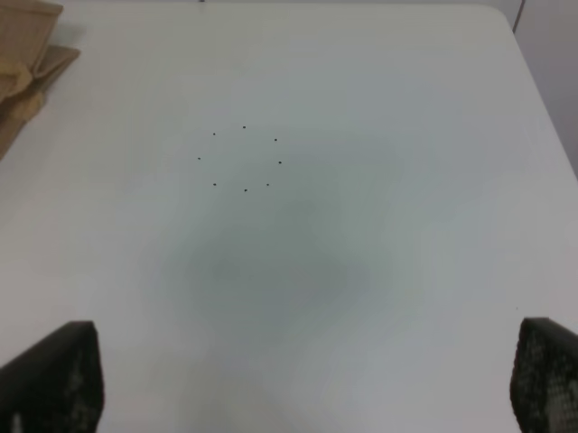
The point at (336, 115) lies at roughly 0.56 metres from the camera.
Measured from the camera, the closer of the point at (543, 151) and the point at (343, 372) is the point at (343, 372).
Out of the point at (541, 32) and the point at (25, 149), closest to the camera is the point at (25, 149).
The distance from the point at (133, 17) to the point at (343, 372) is 0.49 metres.
The range from the camera to the point at (362, 46) is 0.64 metres.
